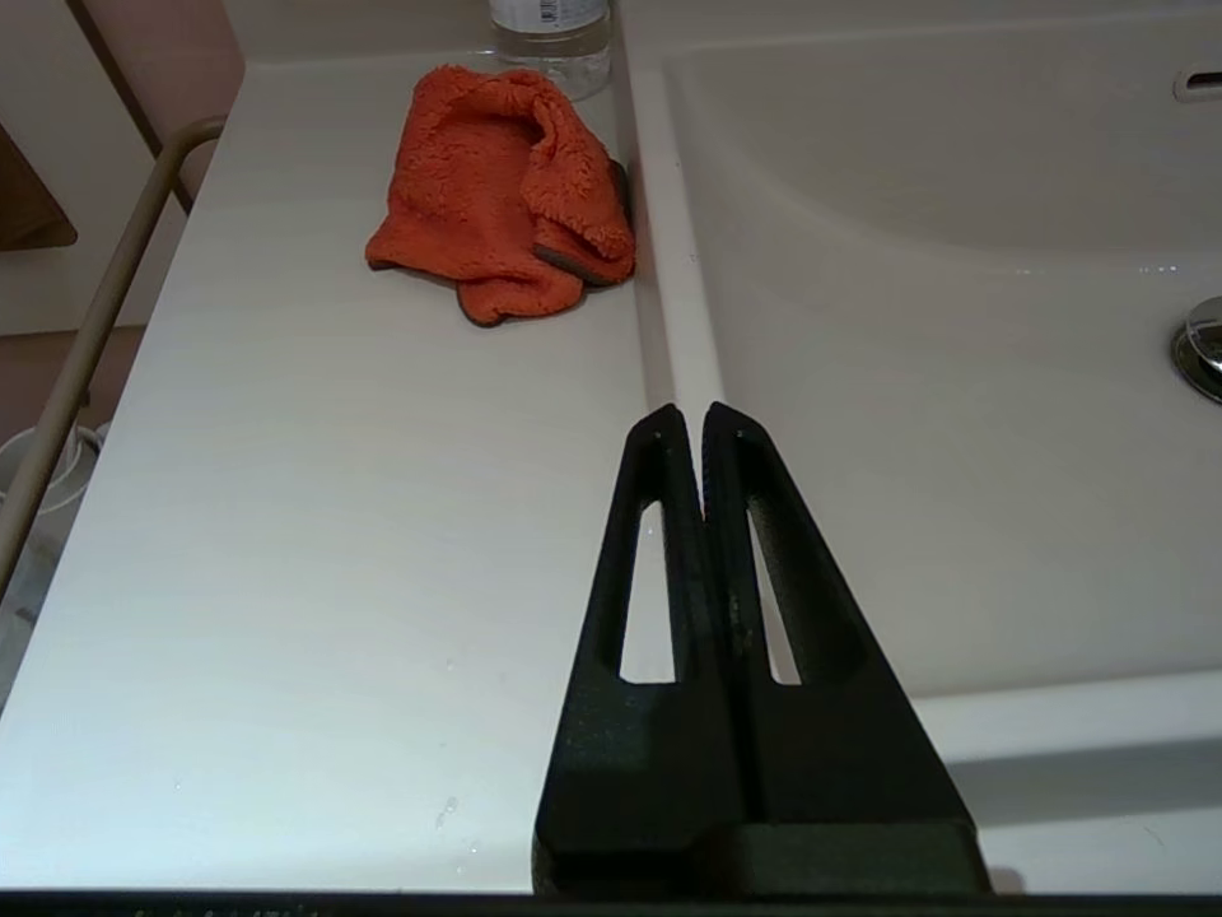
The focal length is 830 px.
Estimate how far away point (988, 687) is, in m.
0.29
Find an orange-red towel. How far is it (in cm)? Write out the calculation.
Location: (503, 220)
Edges: (479, 324), (552, 85)
Size in pixels = sqrt((552 - 479)^2 + (324 - 85)^2) = 250 px
Physical size ≈ 10.3 cm
Distance = focal length * physical size / size in pixels = 830 * 10.3 / 250 = 34.2 cm
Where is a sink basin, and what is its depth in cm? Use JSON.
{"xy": [956, 205], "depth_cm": 43.0}
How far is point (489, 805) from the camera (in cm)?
23.4
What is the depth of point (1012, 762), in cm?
18.9
